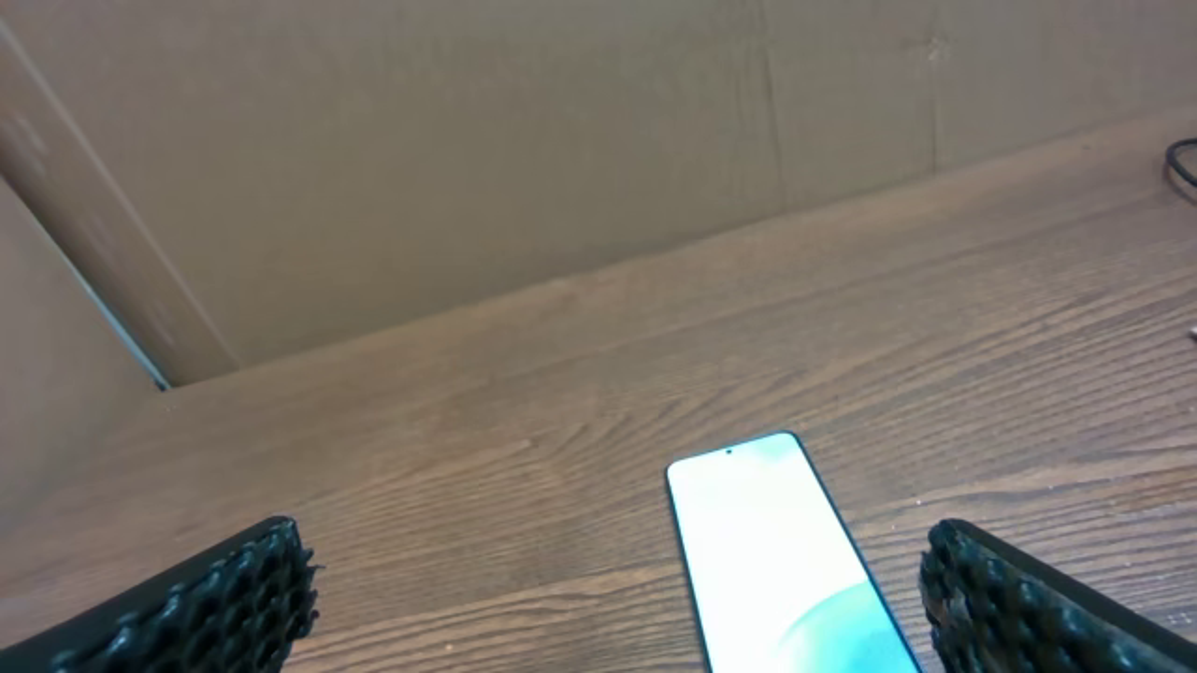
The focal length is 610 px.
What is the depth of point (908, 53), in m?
0.545
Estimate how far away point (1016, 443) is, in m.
0.298
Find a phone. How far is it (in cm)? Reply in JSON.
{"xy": [795, 617], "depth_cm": 25.0}
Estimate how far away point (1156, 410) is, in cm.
29.2
